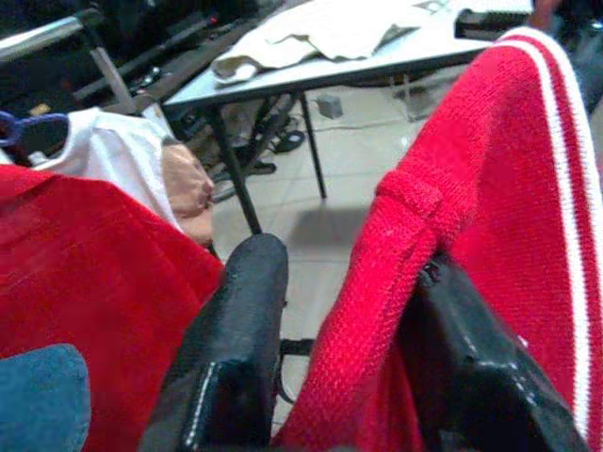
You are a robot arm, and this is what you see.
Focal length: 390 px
Q: Can you tell me whether the surface at (89, 226) or the surface at (479, 76) is closer to the camera?
A: The surface at (479, 76)
Q: Tell me: the surface at (85, 274) or the surface at (466, 130), which is nearer the camera?
A: The surface at (466, 130)
Q: Quick one: depth of the surface at (526, 113)? No need to be exact.
A: Roughly 9 cm
